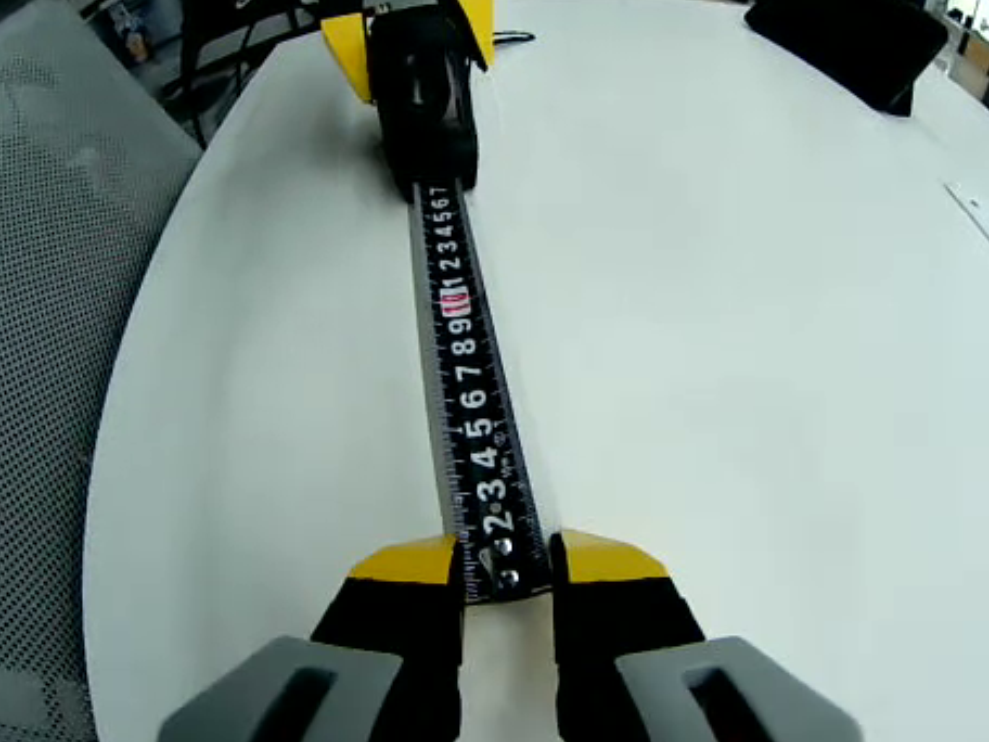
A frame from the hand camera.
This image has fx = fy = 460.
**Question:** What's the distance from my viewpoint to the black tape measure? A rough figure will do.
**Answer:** 0.13 metres.

